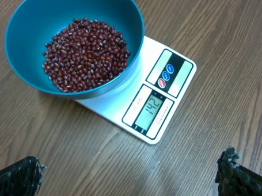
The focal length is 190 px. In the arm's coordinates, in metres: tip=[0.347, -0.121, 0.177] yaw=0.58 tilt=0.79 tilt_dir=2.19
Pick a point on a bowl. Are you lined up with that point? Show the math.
Bowl: pixel (27, 66)
Spot straight below the gripper: (134, 167)
Gap right in the picture: about -0.138 m
Gap up in the picture: about 0.120 m
Picture right, in the arm's axes = (cos(yaw), sin(yaw)) = (cos(0.58), sin(0.58)) = (0.836, 0.548)
Picture up, in the arm's axes = (-sin(yaw), cos(yaw)) = (-0.548, 0.836)
Move = gap right * picture right + gap up * picture up = -0.138 * (0.836, 0.548) + 0.120 * (-0.548, 0.836) = (-0.181, 0.025) m
New position = tip + move = (0.347, -0.121) + (-0.181, 0.025) = (0.166, -0.096) m
Length of the move = sqrt((-0.181)^2 + 0.025^2) = 0.183 m
Lined up (within 0.02 m)? 0.183 >= 0.02, so no
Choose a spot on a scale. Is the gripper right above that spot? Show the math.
Scale: pixel (167, 92)
Spot straight below the gripper: (134, 167)
Gap right in the picture: about 0.050 m
Gap up in the picture: about 0.109 m
Picture right, in the arm's axes = (cos(yaw), sin(yaw)) = (cos(0.58), sin(0.58)) = (0.836, 0.548)
Picture up, in the arm's axes = (-sin(yaw), cos(yaw)) = (-0.548, 0.836)
Move = gap right * picture right + gap up * picture up = 0.050 * (0.836, 0.548) + 0.109 * (-0.548, 0.836) = (-0.018, 0.119) m
New position = tip + move = (0.347, -0.121) + (-0.018, 0.119) = (0.329, -0.002) m
Length of the move = sqrt((-0.018)^2 + 0.119^2) = 0.120 m
Lined up (within 0.02 m)? 0.120 >= 0.02, so no
